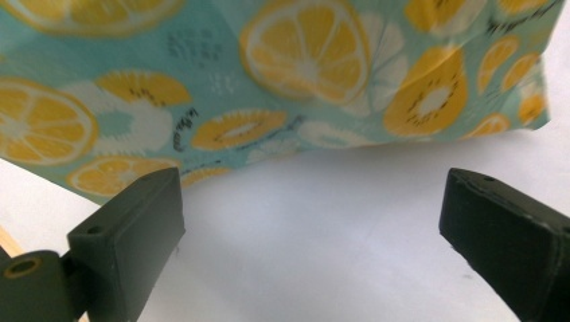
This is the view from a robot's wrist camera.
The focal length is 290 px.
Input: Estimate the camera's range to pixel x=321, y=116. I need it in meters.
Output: Approx. 0.139 m
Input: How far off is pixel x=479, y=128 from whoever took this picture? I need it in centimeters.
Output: Approx. 16.3 cm
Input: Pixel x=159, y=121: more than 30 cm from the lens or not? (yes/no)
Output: No
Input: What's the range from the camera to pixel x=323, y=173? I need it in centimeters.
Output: Approx. 23.5 cm
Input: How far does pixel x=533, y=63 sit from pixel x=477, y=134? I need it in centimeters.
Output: Approx. 5.5 cm
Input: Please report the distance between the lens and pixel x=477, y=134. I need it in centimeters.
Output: Approx. 16.7 cm
